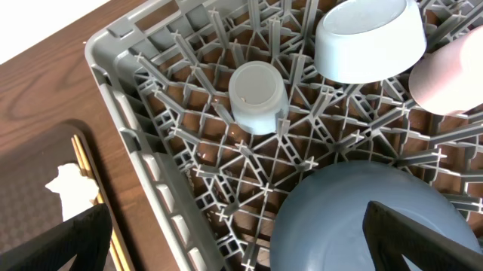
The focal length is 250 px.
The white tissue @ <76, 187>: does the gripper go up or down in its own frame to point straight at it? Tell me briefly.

Shift down.

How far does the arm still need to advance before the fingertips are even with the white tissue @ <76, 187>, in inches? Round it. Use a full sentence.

Measured along the approach axis, the fingertips are short of the white tissue @ <76, 187> by 9 inches.

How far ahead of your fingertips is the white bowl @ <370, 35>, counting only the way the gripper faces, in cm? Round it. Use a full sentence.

Looking down the gripper's axis, the fingertips are behind the white bowl @ <370, 35> by 18 centimeters.

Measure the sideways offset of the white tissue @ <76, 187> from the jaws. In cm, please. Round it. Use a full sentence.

The sideways correction needed to align the end effector with the white tissue @ <76, 187> is 24 centimeters left.

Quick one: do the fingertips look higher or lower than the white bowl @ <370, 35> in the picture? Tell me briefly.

In the picture, the fingertips appear lower than the white bowl @ <370, 35>.

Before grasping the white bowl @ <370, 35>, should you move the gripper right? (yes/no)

yes

